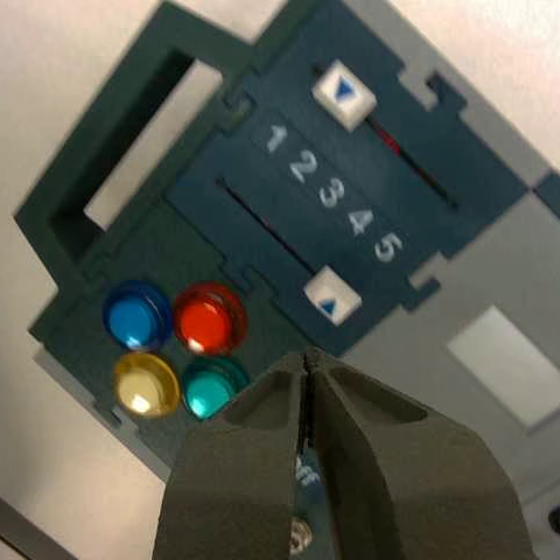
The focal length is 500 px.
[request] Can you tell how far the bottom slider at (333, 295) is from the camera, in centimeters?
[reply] 18.7 cm.
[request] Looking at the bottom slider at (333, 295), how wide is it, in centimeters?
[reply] 2.0 cm.
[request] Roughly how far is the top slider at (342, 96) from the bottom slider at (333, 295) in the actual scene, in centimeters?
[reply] 7.1 cm.
